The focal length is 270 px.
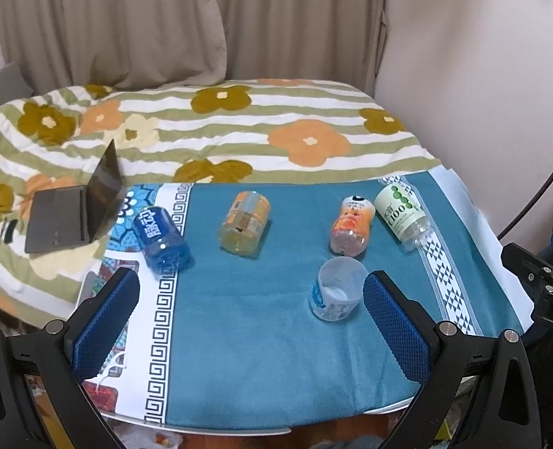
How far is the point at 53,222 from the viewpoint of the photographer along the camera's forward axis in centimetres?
57.7

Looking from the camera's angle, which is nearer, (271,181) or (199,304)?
(199,304)

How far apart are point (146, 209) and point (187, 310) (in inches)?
6.06

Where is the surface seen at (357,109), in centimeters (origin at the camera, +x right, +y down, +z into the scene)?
(37.9, -51.1, 109.1)

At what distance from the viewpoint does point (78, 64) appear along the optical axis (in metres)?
0.947

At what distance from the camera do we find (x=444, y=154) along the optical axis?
965mm

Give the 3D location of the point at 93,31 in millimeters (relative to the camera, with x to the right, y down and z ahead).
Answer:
(-934, -975, 853)

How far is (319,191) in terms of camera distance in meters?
0.491

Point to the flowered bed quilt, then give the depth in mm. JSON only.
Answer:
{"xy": [255, 133], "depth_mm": 904}

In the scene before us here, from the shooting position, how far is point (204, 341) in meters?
0.305

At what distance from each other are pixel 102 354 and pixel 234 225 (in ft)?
0.943

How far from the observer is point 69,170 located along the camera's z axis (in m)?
0.735

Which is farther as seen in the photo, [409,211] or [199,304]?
[409,211]

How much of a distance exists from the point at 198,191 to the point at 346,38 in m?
1.358

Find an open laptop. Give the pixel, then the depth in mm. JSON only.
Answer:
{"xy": [78, 211], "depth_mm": 645}

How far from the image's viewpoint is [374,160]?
0.845 m

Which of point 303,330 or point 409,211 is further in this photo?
point 409,211

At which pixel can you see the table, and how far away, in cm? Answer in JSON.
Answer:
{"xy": [151, 345], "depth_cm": 29.0}

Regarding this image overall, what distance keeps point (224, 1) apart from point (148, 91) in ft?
1.957

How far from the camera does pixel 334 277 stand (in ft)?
1.045
